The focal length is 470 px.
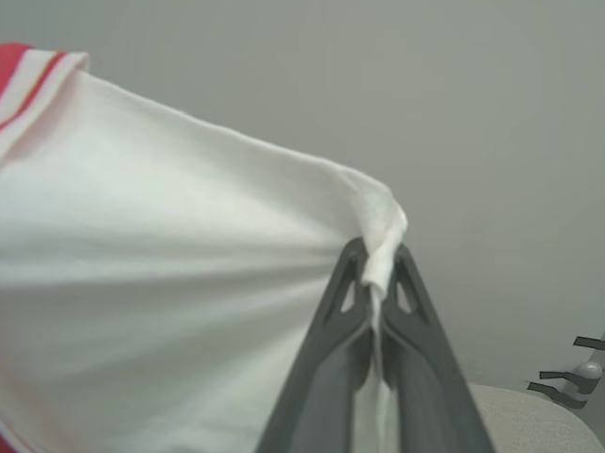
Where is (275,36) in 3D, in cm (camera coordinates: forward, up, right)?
(51.7, 21.3, -2.9)

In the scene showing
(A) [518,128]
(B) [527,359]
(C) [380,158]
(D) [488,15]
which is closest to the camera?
(D) [488,15]

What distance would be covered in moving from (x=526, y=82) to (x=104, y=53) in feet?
1.62

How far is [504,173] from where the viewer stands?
21.29 inches

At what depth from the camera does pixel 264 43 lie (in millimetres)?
524

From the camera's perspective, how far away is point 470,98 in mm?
501

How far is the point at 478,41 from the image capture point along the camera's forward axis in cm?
46.6

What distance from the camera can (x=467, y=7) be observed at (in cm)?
45.2

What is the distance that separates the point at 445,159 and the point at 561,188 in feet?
0.48

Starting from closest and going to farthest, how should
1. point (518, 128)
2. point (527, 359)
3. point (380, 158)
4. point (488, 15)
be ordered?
point (488, 15)
point (518, 128)
point (380, 158)
point (527, 359)

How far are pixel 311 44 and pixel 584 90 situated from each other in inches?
12.01

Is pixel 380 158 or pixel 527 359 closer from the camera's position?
pixel 380 158

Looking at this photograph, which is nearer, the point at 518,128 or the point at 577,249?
the point at 518,128

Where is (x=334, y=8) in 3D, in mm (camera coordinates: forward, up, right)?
(486, 233, 34)

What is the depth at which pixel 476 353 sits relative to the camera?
72.3cm

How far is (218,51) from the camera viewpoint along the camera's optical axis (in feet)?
1.78

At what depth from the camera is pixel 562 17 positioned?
43.2cm

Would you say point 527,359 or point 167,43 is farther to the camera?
point 527,359

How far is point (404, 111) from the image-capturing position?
529 millimetres

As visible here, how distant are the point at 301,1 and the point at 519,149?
11.82 inches

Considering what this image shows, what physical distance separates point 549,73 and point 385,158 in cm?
20.9

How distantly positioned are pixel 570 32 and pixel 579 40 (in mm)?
13

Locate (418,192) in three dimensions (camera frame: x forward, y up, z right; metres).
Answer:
(0.584, 0.043, 0.150)
